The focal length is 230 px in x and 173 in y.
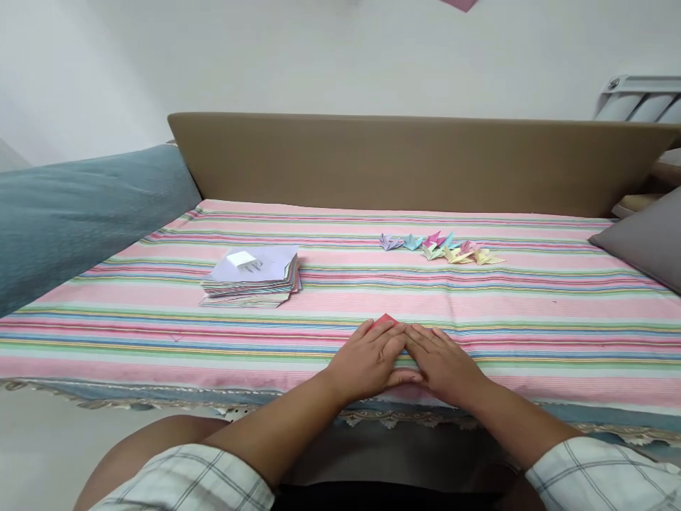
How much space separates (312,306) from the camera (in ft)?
1.386

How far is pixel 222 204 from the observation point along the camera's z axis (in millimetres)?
877

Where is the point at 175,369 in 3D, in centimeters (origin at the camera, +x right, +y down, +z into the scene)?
(-24.0, 22.3, 37.2)

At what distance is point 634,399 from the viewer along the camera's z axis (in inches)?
10.10

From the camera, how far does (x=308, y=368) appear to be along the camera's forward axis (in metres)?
0.338

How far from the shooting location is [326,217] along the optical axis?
74.1 cm

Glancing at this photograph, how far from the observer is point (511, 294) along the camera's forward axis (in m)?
0.399

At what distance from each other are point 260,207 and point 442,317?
718 millimetres

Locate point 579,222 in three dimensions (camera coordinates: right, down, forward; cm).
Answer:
(81.1, -14.8, 66.5)

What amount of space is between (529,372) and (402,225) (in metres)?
0.539

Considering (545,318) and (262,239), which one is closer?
(545,318)

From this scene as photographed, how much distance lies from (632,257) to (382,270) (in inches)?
23.96

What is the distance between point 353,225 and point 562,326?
0.573m

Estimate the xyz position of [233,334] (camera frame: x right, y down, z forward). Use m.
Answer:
(-0.167, 0.168, 0.391)

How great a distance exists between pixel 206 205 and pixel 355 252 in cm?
63.4

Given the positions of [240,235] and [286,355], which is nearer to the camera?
[286,355]

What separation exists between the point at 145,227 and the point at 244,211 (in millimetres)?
258

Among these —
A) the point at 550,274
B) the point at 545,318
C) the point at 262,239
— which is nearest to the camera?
the point at 545,318

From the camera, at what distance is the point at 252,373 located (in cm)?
35.0

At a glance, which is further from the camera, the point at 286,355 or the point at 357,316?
the point at 357,316

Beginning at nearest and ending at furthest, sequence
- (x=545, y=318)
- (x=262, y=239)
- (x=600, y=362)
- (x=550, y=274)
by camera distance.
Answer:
(x=600, y=362) < (x=545, y=318) < (x=550, y=274) < (x=262, y=239)

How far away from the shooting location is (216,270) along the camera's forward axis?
450mm

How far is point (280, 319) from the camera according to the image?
1.340ft
